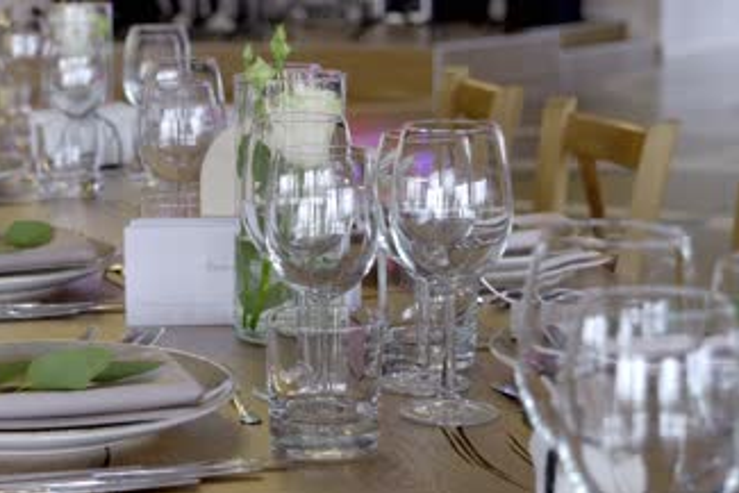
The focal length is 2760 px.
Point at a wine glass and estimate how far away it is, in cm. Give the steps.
Pixel: (446, 239)
Opposite edges: (439, 425), (453, 121)
Span in the image = sqrt((453 - 439)**2 + (425 - 121)**2) = 304 px
Physical span ~ 20.7 cm
Distance = focal length * physical span / span in the image = 2760 * 20.7 / 304 = 187.9 cm
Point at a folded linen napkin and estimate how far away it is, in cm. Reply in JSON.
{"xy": [23, 403], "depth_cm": 178.1}
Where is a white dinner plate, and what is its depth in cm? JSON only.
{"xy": [37, 441], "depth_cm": 174.6}
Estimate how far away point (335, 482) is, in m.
1.721
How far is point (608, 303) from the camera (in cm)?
131.6
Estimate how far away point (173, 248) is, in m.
2.202
